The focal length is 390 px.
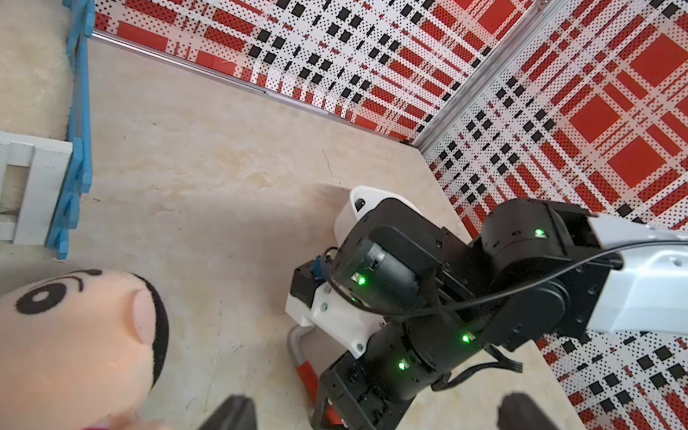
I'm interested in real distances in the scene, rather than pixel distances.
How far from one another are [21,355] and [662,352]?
0.858 metres

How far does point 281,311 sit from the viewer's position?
434 mm

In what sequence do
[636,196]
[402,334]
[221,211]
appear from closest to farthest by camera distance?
[402,334] < [221,211] < [636,196]

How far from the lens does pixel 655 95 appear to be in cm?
67.1

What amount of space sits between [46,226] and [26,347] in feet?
0.443

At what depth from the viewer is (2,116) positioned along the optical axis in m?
0.291

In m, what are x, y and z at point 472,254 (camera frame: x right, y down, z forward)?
(0.089, 0.025, 0.262)

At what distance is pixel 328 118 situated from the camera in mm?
772

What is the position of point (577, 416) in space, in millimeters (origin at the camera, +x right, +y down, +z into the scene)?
(406, 325, 659)

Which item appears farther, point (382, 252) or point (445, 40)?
point (445, 40)

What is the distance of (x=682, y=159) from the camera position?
25.17 inches

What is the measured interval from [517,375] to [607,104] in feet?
1.719

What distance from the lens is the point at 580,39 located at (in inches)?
30.39

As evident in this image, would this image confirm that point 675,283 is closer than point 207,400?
Yes

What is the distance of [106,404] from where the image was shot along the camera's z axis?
8.77 inches

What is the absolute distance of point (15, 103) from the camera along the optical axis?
299 mm

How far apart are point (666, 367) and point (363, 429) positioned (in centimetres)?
65.2

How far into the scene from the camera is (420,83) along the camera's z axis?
88.4 cm

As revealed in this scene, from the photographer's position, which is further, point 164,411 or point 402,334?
point 164,411

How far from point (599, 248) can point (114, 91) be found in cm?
52.1

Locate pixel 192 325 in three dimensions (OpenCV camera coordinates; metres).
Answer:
(-0.134, 0.092, 0.367)

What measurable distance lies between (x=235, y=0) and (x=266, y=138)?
0.205 meters

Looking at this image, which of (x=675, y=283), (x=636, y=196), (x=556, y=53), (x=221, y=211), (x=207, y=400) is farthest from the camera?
(x=556, y=53)
